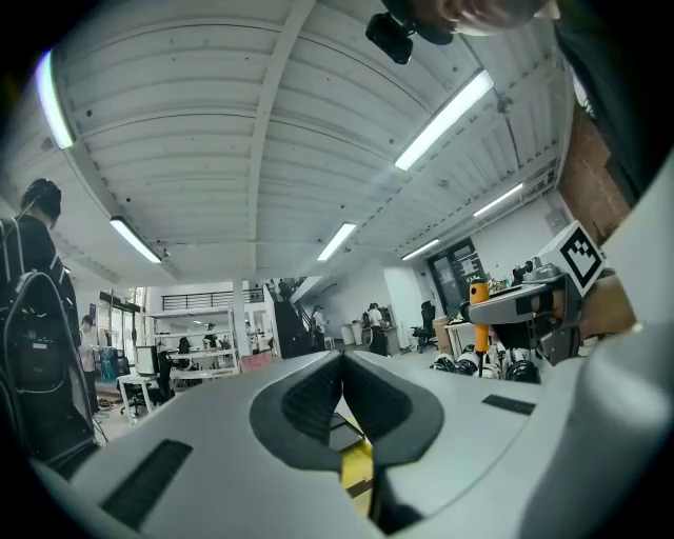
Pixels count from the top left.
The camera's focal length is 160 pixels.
Compare the depth of point column 350, row 206 and point column 276, row 141; which is closer to the camera?
It's point column 276, row 141.
Please estimate how far point column 363, row 158 lies from point column 350, row 206. In m, please.
Looks like 0.87 metres.
Find the distance between point column 363, row 158 and the camera. In m, please.
About 1.65 metres.
Using depth, how far is point column 422, row 244 from point column 242, row 155 (m)?
About 4.30 metres, straight-line.
Tell me whether point column 242, row 155 is closer to the camera than point column 387, row 236.
yes
Out of point column 422, row 244 and point column 335, row 300, which is closer in?
It looks like point column 422, row 244 is nearer.
Estimate the real-world distance between point column 387, row 236 and point column 335, row 300. In m, please.
Close to 3.14 metres.
